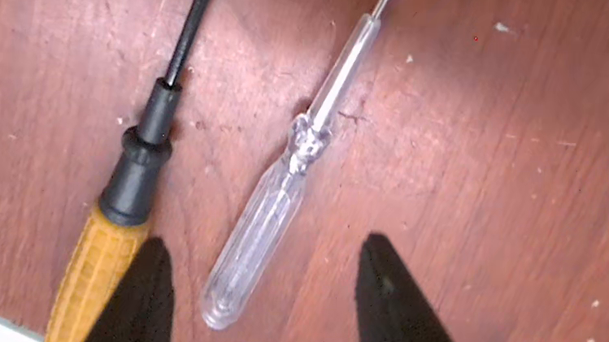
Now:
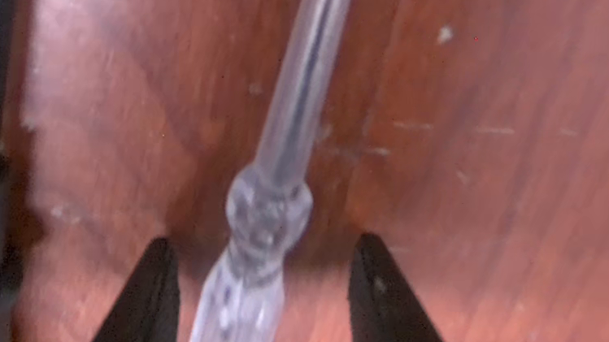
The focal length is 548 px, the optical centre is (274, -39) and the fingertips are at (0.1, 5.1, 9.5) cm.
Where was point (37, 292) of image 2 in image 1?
[170, 172]
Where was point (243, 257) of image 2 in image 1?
[289, 165]
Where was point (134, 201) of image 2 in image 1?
[234, 124]
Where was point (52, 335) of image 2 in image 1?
[170, 201]
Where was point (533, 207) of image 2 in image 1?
[452, 175]
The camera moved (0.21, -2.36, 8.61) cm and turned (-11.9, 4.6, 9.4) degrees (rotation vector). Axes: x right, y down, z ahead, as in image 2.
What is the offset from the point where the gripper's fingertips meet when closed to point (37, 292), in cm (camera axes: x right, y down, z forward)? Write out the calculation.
In image 1: (170, 172)
Lens distortion: small
Without the rotation = (170, 172) rotated by (11.9, -4.6, -9.4) degrees = (157, 69)
Shift in y = 69 - 292 = -223 px
Pixels from centre = 69 - (-39) = 108 px
Depth = (focal length * move down - pixels from centre * move ahead) / shift = (548 * (-2.36) - 108 * 8.61) / (-223) = (-1293.28 - 929.88) / (-223) = -2223.16 / (-223) = 10.0 cm
Right of the camera ~ -4.3 cm
Down from the camera ~ 5.6 cm
Offset = (right, down, depth) - fingertips = (-4.3, 5.6, 10.0) - (0.1, 5.1, 9.5) = (-4.4, 0.5, 0.5) cm
Between the fingers? maybe
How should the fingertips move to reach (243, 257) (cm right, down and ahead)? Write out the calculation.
In image 1: (289, 165)
Lens distortion: small
Without the rotation = (289, 165) rotated by (11.9, -4.6, -9.4) degrees = (268, 42)
Shift in y = 42 - 257 = -215 px
Pixels from centre = 42 - (-39) = 81 px
Depth = (focal length * move down - pixels from centre * move ahead) / shift = (548 * (-2.36) - 81 * 8.61) / (-215) = (-1293.28 - 697.41) / (-215) = -1990.69 / (-215) = 9.3 cm
Right of the camera ~ -0.5 cm
Down from the camera ~ 4.7 cm
Offset = (right, down, depth) - fingertips = (-0.5, 4.7, 9.3) - (0.1, 5.1, 9.5) = (-0.6, -0.4, -0.2) cm
Between the fingers? yes
